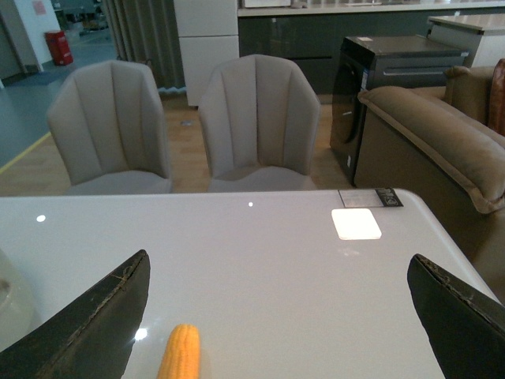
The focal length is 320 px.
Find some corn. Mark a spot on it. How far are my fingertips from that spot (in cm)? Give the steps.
Where the fingertips would meet: at (277, 263), depth ≈ 10.0 cm
Corn: at (181, 357), depth ≈ 37.0 cm
Ahead = object depth - fingertip depth = 37.0 - 10.0 = 27.0 cm
Right of the fingertips ≈ -9.2 cm
Down from the fingertips ≈ 17.2 cm
Distance = sqrt(ahead^2 + right^2 + down^2) = sqrt(27.0^2 + (-9.2)^2 + 17.2^2) = 33.3 cm
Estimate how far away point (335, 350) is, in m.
0.437
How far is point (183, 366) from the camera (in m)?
0.360
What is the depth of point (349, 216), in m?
0.700
